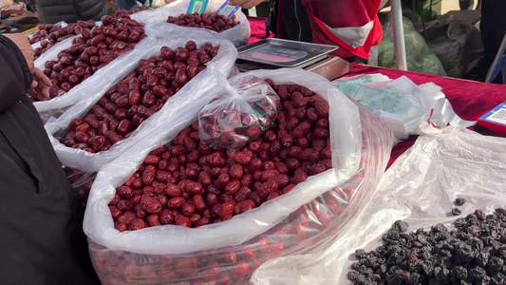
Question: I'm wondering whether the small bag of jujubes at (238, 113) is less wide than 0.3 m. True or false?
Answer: True

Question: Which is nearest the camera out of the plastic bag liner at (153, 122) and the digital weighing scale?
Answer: plastic bag liner

